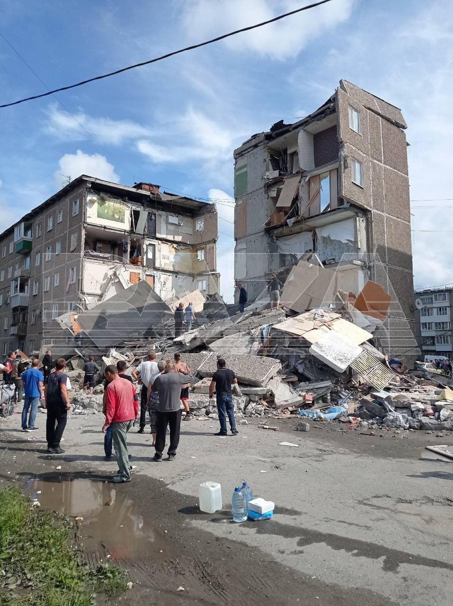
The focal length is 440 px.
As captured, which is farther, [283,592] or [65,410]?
[65,410]

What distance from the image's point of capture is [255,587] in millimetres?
3127

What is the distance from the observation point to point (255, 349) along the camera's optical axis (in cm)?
1369

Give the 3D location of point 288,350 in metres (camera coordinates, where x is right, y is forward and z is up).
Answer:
(1.88, 13.33, -1.44)

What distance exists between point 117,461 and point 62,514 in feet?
6.46

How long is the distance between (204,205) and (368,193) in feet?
55.9

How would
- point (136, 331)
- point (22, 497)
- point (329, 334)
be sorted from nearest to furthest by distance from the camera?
point (22, 497)
point (329, 334)
point (136, 331)

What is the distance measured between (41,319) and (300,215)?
21738mm

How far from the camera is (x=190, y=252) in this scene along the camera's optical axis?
121ft

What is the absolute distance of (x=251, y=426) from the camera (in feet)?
31.7

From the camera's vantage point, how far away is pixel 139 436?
8.43m

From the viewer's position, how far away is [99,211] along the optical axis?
31.1m

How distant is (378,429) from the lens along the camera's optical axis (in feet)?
32.4

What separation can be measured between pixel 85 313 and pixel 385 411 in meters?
13.5

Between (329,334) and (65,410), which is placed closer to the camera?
(65,410)

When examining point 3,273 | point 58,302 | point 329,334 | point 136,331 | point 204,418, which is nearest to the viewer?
point 204,418

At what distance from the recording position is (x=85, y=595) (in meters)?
3.02

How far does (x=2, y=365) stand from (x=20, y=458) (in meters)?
3.72

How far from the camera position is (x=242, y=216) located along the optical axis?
28062mm

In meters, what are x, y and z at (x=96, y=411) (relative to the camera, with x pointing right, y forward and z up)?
(-3.44, 11.61, -2.87)

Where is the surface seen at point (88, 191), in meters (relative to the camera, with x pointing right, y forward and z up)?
(-9.62, 30.53, 7.76)

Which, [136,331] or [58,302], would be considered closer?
[136,331]

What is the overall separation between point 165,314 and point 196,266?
669 inches
